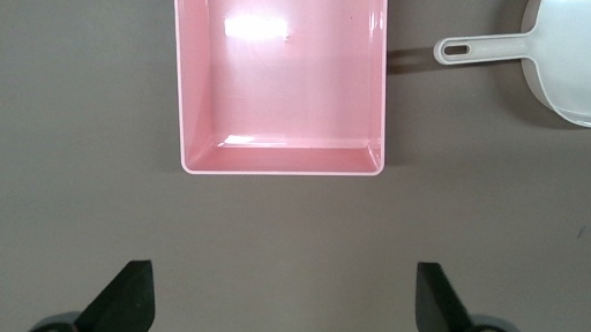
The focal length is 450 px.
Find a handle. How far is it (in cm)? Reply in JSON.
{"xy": [454, 51], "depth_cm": 60.0}
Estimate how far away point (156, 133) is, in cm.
63.1
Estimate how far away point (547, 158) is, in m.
0.614
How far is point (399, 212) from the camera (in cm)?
63.3
